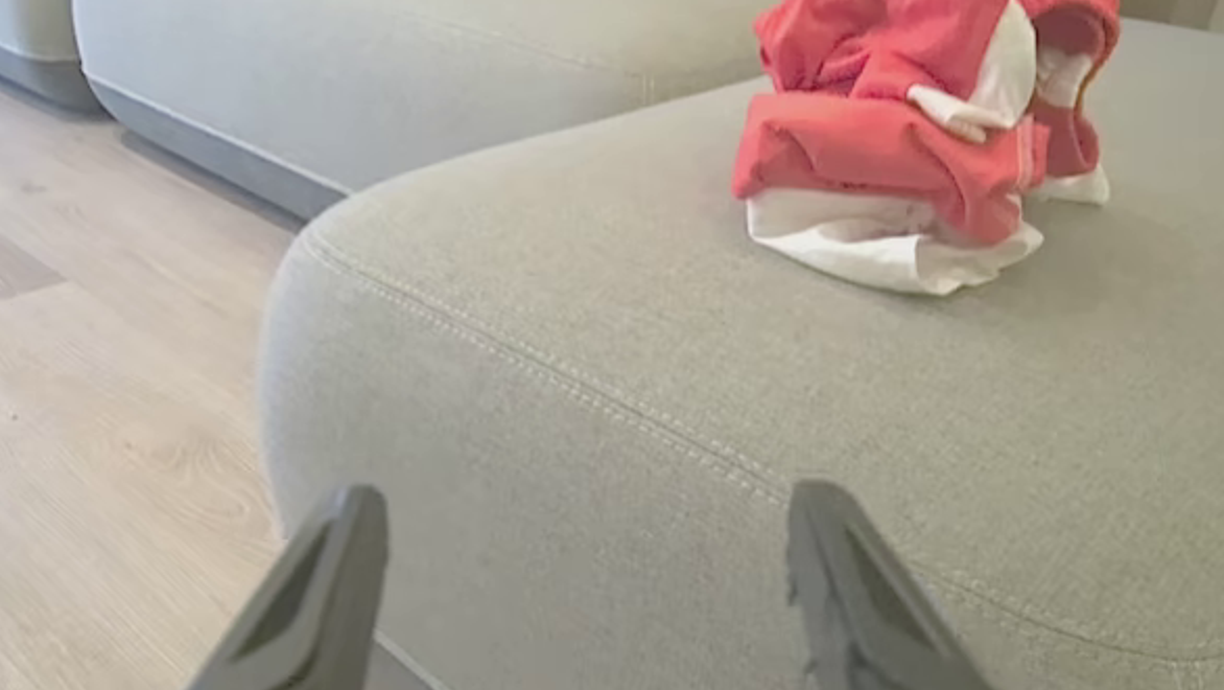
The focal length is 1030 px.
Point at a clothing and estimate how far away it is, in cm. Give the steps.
Location: (943, 32)
Edge pixels: (762, 61), (1082, 93)
Size in pixels = sqrt((1082 - 762)^2 + (93 - 61)^2) = 322 px
True size: about 15.6 cm
Distance = focal length * true size / size in pixels = 1030 * 15.6 / 322 = 49.9 cm
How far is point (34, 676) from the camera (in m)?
0.715
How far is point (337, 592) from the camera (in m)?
0.090
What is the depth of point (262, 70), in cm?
125.9
